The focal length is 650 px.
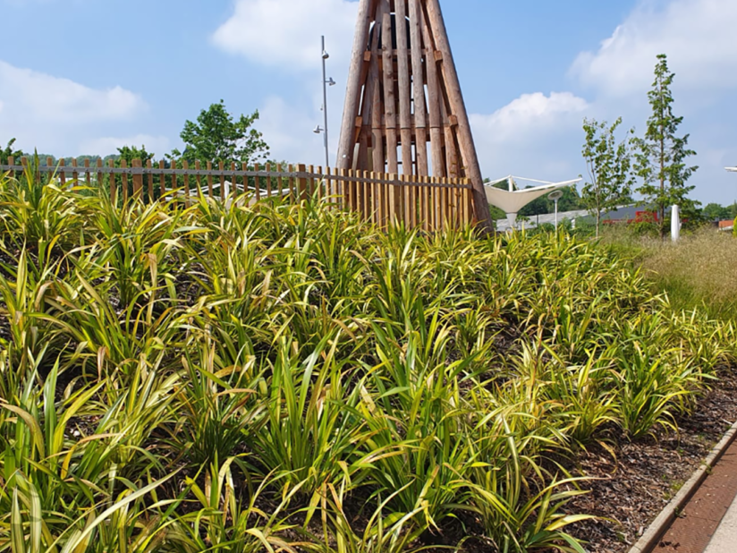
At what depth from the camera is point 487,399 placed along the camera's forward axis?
411 centimetres

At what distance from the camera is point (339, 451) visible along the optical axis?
9.85 feet

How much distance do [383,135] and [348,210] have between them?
4.35 m

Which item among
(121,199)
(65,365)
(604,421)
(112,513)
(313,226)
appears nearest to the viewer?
(112,513)

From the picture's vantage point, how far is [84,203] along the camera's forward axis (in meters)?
5.19

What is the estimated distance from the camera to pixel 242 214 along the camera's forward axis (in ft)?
18.3

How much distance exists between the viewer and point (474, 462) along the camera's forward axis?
3.18 metres

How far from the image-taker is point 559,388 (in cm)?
470

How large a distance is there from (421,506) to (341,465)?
45 centimetres

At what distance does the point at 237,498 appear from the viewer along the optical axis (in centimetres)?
299

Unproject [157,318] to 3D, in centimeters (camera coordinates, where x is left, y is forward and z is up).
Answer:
(134, 414, -27)

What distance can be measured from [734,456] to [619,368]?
1.14 metres

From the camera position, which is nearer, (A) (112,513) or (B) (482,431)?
(A) (112,513)

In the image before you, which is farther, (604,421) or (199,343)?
(604,421)

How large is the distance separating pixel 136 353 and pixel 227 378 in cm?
52

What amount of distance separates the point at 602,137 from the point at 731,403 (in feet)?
68.9

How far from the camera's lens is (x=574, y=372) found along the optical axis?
5.35 meters

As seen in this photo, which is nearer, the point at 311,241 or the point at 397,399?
the point at 397,399

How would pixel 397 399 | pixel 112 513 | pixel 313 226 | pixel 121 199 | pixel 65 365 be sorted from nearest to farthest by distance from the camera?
pixel 112 513 < pixel 65 365 < pixel 397 399 < pixel 313 226 < pixel 121 199

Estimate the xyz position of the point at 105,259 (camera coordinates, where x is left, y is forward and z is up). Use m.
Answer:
(1.72, 4.27, 0.11)

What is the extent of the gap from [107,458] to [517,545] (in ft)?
6.11

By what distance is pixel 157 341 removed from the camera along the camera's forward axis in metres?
3.29

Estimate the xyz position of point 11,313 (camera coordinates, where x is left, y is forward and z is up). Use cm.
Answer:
(189, 344, -20)
